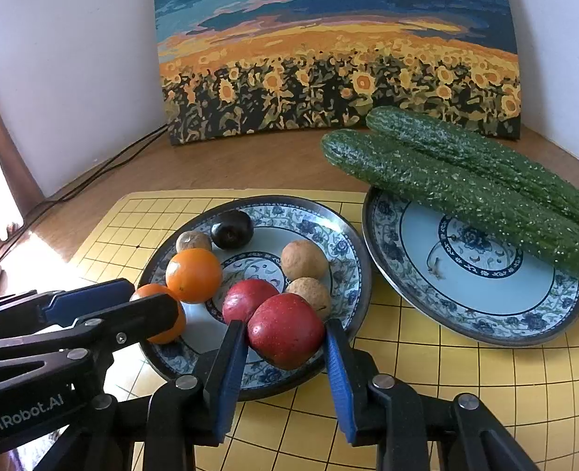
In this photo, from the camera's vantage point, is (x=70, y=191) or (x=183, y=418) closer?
(x=183, y=418)

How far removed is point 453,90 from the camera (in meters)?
0.278

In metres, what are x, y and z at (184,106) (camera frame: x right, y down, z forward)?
(-0.146, -0.183, 0.357)

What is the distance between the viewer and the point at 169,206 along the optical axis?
26.4 centimetres

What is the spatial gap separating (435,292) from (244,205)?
149 mm

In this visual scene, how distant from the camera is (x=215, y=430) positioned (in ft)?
0.201

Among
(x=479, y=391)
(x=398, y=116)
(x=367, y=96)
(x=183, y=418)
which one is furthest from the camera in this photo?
(x=367, y=96)

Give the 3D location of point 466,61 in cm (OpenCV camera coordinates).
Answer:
(21.5, -21.6, 25.5)

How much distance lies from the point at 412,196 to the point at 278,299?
11.2 centimetres

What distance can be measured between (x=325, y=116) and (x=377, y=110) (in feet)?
0.377

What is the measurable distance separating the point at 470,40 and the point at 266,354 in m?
0.394

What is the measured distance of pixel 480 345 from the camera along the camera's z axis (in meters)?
0.123

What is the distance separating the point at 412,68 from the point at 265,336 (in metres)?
0.335

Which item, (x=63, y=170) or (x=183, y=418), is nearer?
(x=183, y=418)

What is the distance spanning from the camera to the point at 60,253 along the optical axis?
25.5cm

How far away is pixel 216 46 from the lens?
1.023 ft

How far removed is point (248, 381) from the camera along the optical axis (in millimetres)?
126

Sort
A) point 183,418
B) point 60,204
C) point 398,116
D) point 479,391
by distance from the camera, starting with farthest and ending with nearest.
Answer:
point 60,204, point 398,116, point 479,391, point 183,418

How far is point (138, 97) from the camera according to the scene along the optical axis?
40.5cm

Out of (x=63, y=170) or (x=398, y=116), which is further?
(x=63, y=170)

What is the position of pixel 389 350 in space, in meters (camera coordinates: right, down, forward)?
(0.052, 0.059, 0.134)

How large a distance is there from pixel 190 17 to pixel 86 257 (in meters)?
0.335

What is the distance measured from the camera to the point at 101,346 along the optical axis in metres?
0.083
